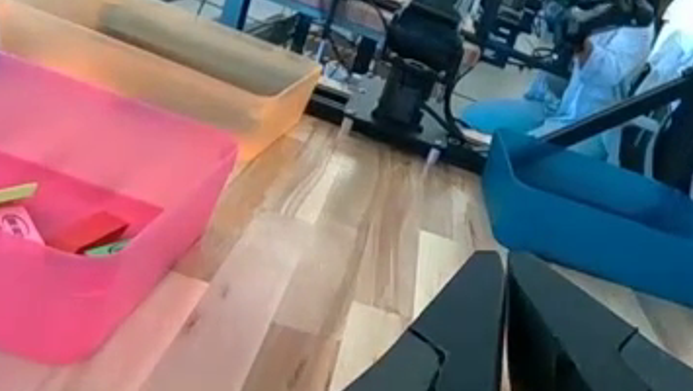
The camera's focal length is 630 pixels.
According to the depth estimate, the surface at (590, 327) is seven centimetres from the camera.
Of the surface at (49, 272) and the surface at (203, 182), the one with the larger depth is the surface at (203, 182).
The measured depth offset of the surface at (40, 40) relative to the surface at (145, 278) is twenty-two centimetres.
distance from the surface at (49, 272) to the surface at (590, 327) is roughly twenty-eight centimetres
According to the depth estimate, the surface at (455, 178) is seventy-two centimetres from the camera.
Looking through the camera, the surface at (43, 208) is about forty-four centimetres away.
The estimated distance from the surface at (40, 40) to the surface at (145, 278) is thirty-two centimetres.
